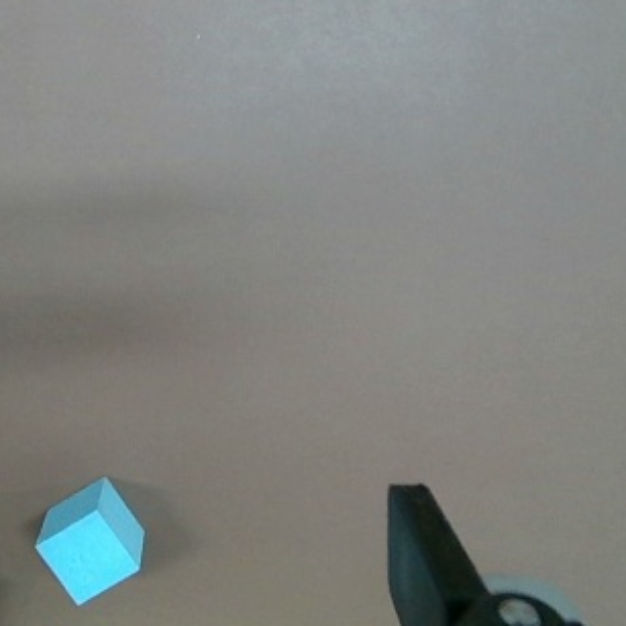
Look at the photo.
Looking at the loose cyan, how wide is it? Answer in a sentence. To fit around the loose cyan, the fingers should spread 7.8 cm.
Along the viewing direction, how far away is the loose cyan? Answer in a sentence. The distance from the camera to the loose cyan is 61.7 cm.
